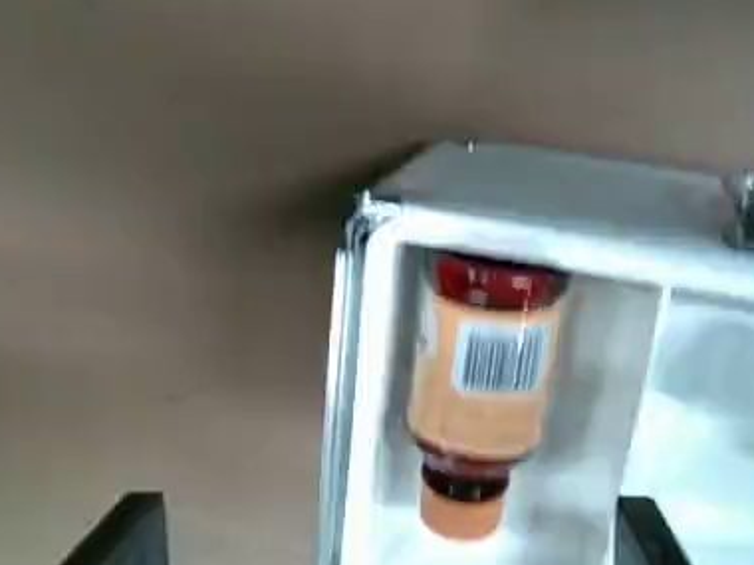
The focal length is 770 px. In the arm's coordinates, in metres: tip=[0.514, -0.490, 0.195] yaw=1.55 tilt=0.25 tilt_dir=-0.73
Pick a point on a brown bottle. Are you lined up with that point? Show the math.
Brown bottle: pixel (473, 423)
Going straight down, the gripper lands at: (453, 352)
Gap right in the image ≈ 0.005 m
Gap up in the image ≈ -0.023 m
Image right, in the arm's axes = (cos(yaw), sin(yaw)) = (cos(1.55), sin(1.55)) = (0.021, 1.000)
Image up, in the arm's axes = (-sin(yaw), cos(yaw)) = (-1.000, 0.021)
Move = gap right × image right + gap up × image up = 0.005 × (0.021, 1.000) + (-0.023) × (-1.000, 0.021) = (0.023, 0.005) m
Target = tip + move = (0.514, -0.490) + (0.023, 0.005) = (0.537, -0.485) m
Length of the move = √(0.023² + 0.005²) = 0.024 m
Lined up (within 0.02 m)? 0.024 ≥ 0.02, so no
